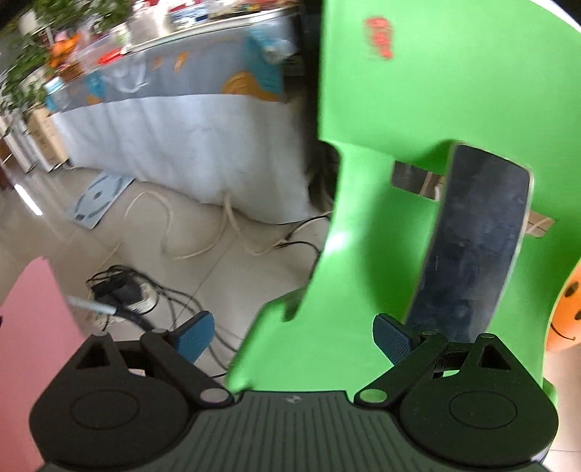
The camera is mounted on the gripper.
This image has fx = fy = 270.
Along the viewing direction, how far away is the green chair @ [418, 91]? Roughly 14 cm.
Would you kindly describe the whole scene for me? A bright green plastic chair fills much of the view, with a dark rectangular object resting against it and two black gripper fingers in front. Behind it, a cloth-covered table holds assorted items, and cables lie across the pale tiled floor. Part of a pink object shows on the left and part of an orange one on the right.
Calculate the distance from the point at [199, 80] to the point at [498, 380]. Roughly 48 cm.
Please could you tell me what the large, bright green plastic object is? A plastic chair.
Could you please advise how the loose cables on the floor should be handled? Move them gently, without yanking.
How far away does the dark flat slab @ [476, 247] sit from the point where this was shot? Roughly 16 cm.
